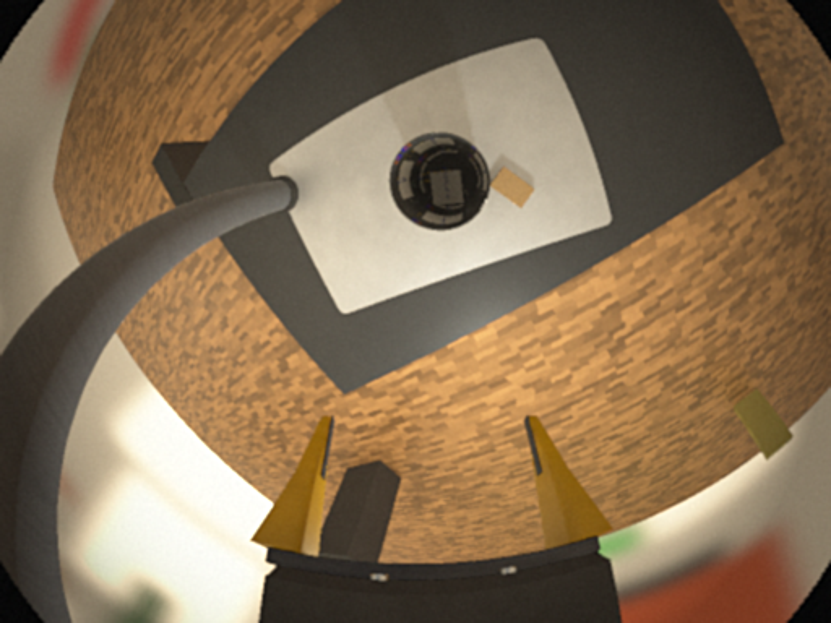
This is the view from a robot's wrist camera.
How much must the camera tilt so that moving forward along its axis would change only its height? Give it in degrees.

28

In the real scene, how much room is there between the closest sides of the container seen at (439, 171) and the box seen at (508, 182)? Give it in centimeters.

1.9

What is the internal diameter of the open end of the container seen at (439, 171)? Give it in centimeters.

13.1

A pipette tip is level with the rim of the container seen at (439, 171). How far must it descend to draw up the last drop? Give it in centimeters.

20.4

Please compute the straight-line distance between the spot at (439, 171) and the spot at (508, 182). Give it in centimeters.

13.7

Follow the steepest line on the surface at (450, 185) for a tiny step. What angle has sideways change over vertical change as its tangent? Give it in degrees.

90

